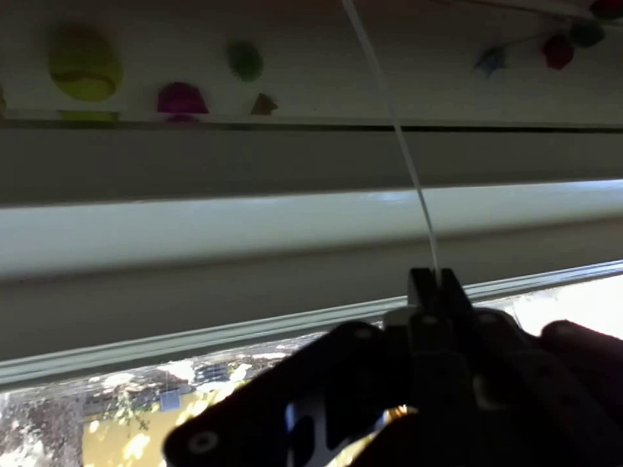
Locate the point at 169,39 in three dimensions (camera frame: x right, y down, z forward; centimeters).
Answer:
(-14.5, -20.0, 50.5)

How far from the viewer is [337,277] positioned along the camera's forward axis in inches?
14.73

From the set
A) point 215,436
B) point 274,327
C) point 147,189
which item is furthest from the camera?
point 274,327

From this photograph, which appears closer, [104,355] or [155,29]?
[104,355]

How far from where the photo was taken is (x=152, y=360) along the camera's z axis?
0.323 meters

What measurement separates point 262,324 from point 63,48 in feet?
1.120

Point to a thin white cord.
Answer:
(409, 161)

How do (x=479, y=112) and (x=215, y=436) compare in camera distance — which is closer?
(x=215, y=436)

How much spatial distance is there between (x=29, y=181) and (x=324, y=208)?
166 mm

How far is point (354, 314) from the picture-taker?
1.231ft

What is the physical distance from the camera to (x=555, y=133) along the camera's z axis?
0.450 metres

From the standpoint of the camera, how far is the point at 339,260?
1.254ft

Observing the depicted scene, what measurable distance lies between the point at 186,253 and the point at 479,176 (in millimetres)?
225

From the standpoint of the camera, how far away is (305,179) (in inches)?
12.12

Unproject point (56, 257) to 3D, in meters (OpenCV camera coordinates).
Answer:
(-0.148, 0.014, 0.291)

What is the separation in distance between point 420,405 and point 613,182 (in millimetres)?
425

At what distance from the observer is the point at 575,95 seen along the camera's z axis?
0.757 m

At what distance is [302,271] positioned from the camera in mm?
367
